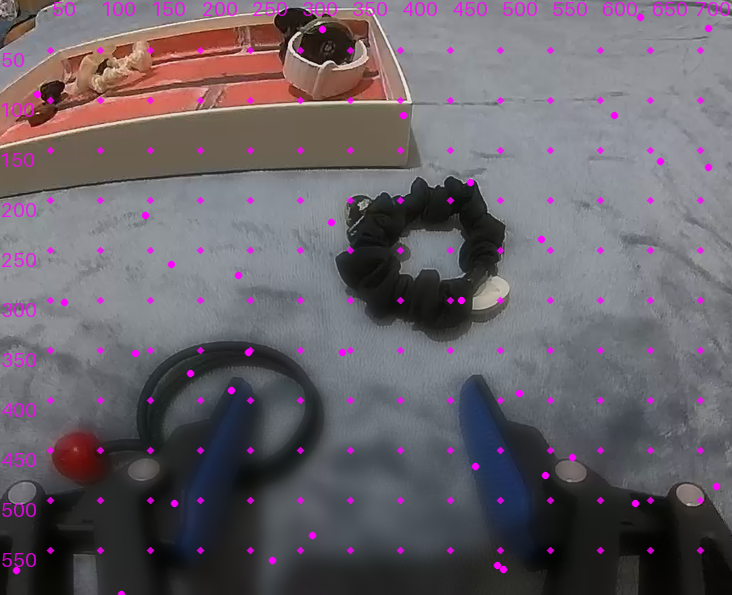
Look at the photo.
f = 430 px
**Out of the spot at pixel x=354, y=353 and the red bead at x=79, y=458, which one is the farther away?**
The spot at pixel x=354, y=353

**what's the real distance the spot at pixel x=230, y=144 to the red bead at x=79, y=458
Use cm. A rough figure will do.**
15 centimetres

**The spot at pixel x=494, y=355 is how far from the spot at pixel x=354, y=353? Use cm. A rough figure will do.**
5 centimetres

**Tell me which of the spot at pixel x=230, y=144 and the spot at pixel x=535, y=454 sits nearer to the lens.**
The spot at pixel x=535, y=454

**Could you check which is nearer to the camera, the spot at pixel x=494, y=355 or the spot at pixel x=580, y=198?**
The spot at pixel x=494, y=355

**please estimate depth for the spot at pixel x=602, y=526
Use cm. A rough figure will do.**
6 centimetres

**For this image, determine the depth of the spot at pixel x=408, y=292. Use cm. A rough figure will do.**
14 centimetres

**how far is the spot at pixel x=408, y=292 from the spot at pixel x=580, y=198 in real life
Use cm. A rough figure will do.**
12 centimetres

